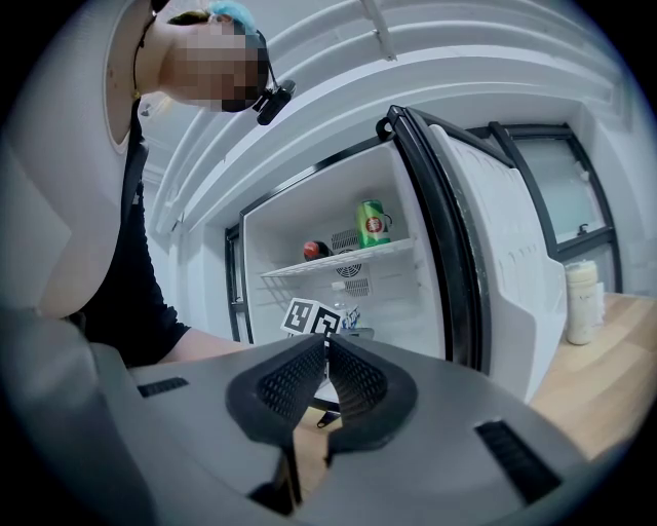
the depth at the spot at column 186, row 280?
152.0 centimeters
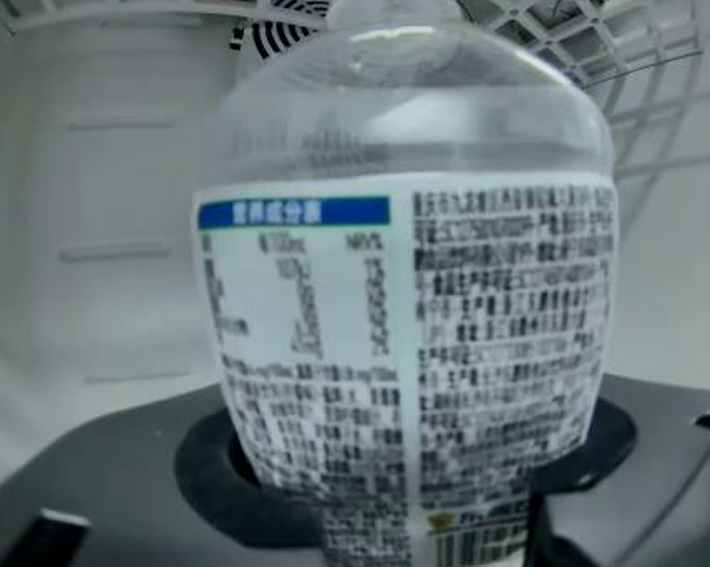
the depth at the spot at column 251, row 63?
8.8 centimeters
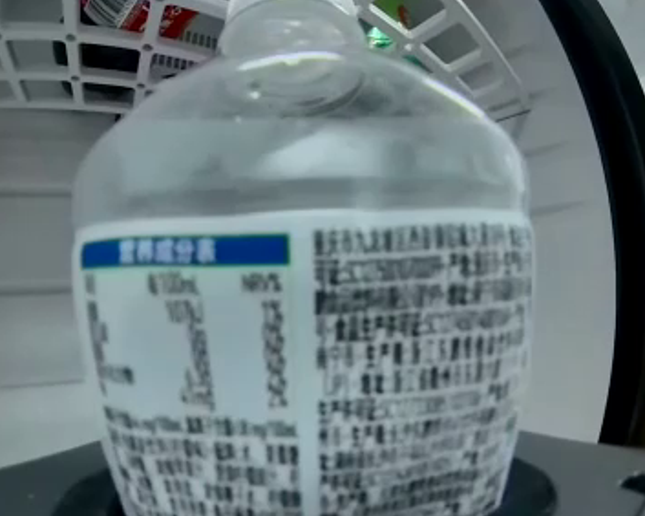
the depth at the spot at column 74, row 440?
10.8 centimeters
